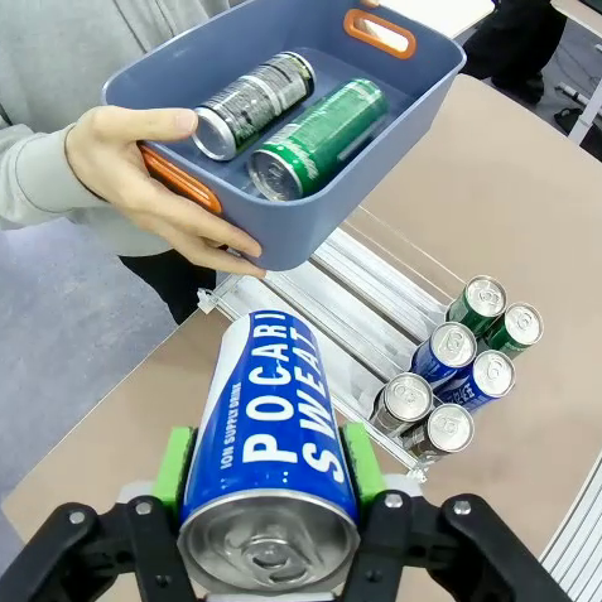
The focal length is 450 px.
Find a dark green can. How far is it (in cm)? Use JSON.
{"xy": [319, 136], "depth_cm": 32.0}
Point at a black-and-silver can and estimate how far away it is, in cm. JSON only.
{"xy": [255, 101], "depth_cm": 34.4}
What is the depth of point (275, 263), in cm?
35.6
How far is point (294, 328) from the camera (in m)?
0.188
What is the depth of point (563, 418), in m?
0.548
